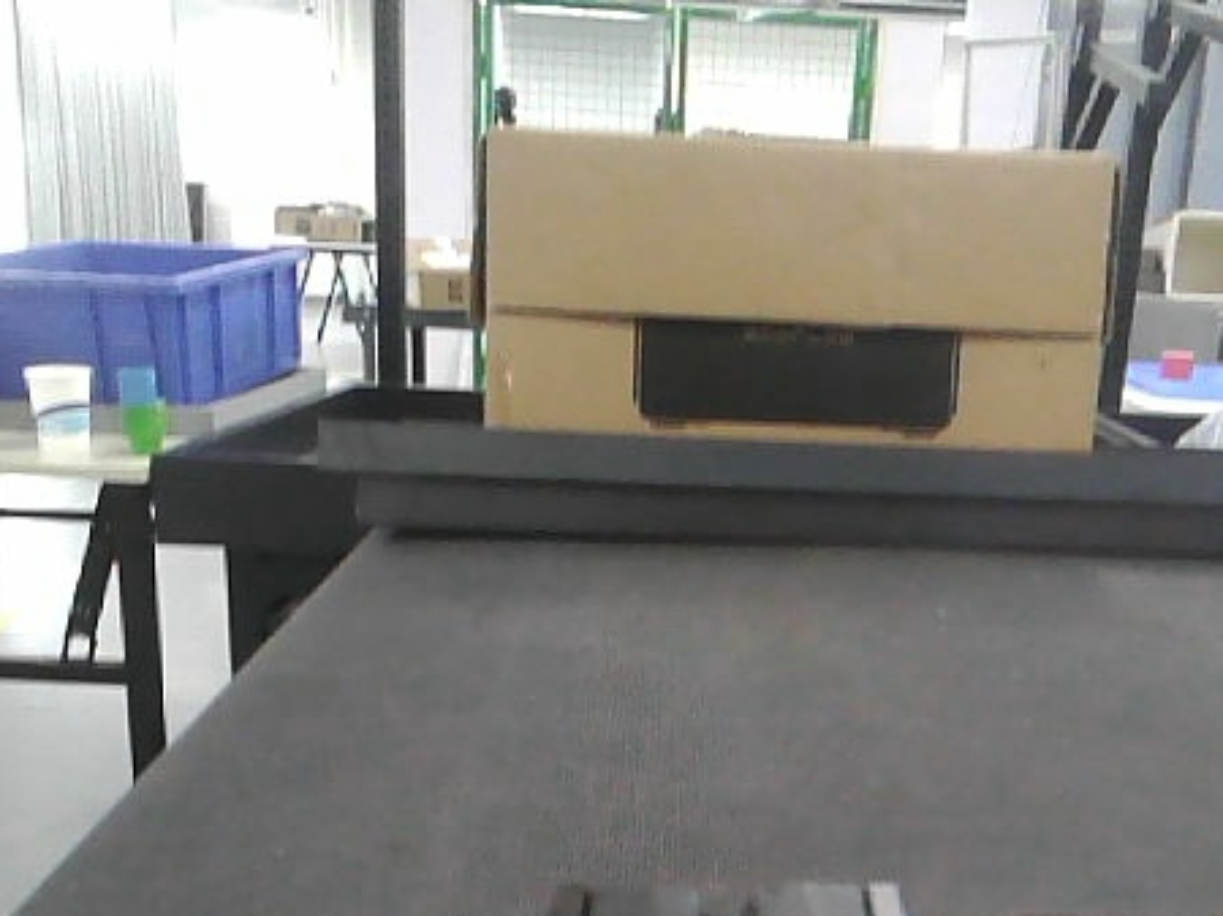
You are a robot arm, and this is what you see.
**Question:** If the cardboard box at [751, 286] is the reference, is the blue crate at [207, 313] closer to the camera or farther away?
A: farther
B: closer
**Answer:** A: farther

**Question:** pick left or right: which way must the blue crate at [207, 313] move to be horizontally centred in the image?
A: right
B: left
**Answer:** A: right

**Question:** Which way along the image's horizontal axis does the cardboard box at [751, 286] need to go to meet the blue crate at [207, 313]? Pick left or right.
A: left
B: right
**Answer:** A: left

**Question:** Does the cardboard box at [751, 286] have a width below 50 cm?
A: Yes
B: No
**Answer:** A: Yes

